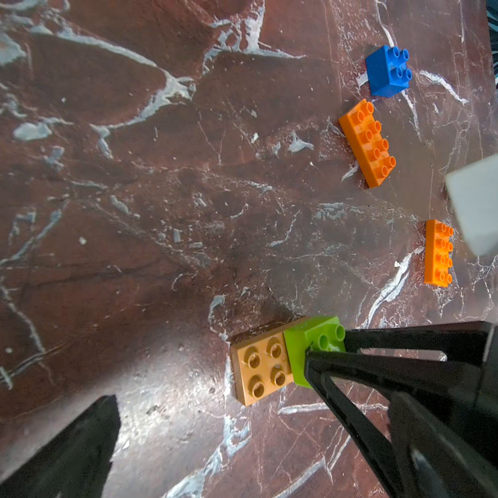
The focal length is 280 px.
How far from the camera would you say the lime green lego brick at (318, 334) is? [m]

Approx. 0.160 m

how far ahead along the gripper direction is the orange oblong brick at (360, 125)
[m]

Approx. 0.187 m

Identify whether the end effector should move up or down in the wrist image to point at the blue four-stud brick at (387, 71).

Up

Sighting down the gripper, is the lime green lego brick at (318, 334) within 0.03 m of that line?

No

Exercise: find the lateral displacement from the fingertips to the orange oblong brick at (360, 125). [m]

0.089 m right

What's the z-distance of the blue four-stud brick at (387, 71) from the camera? [m]

Approx. 0.242 m

In the wrist cam view, is the orange oblong brick at (360, 125) up or down from where the gripper points, and by how much? [m]

0.069 m up

